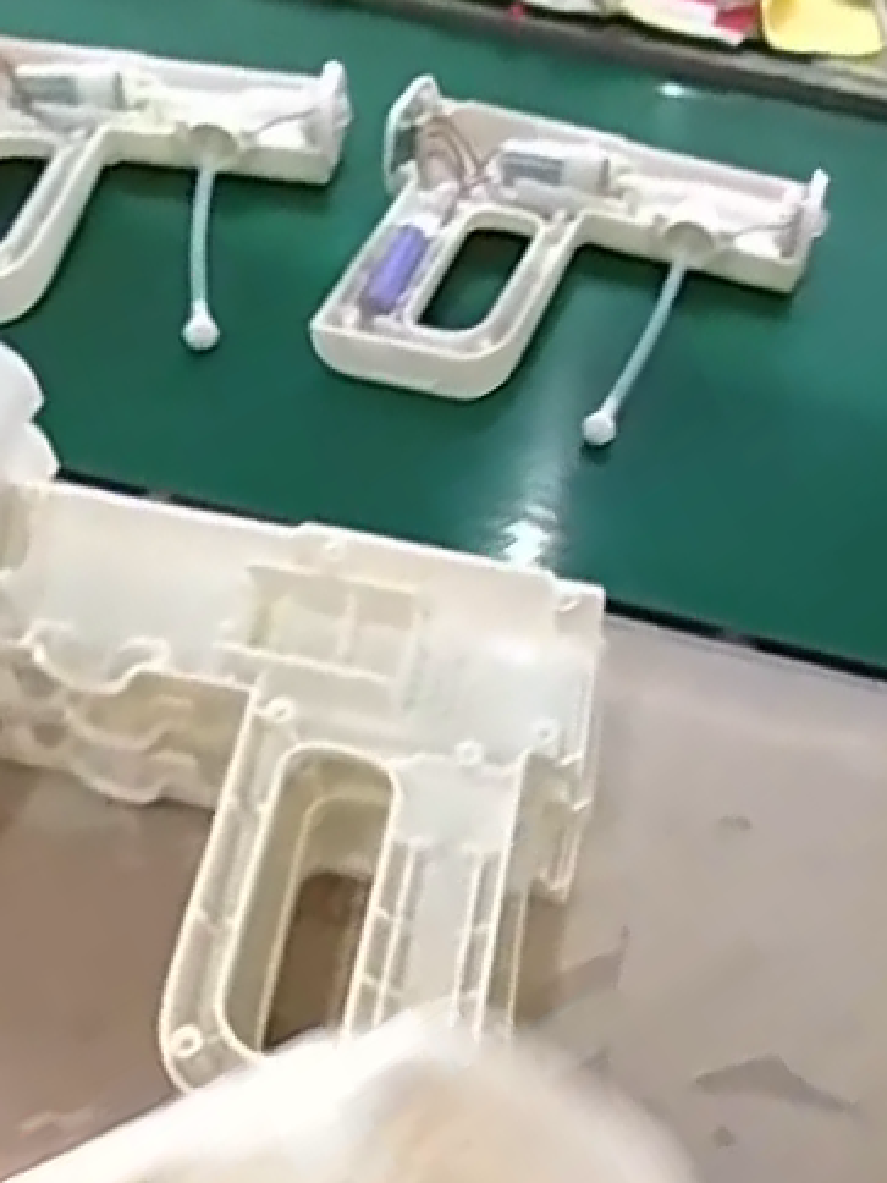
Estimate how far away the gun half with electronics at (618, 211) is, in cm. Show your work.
Edges: (382, 171), (805, 274)
Actual span ≈ 20.4 cm
Span in the image = sqrt((805 - 382)^2 + (274 - 171)^2) = 435 px
Focal length ≈ 1500 px
Depth = focal length * actual span / span in the image = 1500 * 20.4 / 435 = 70.3 cm
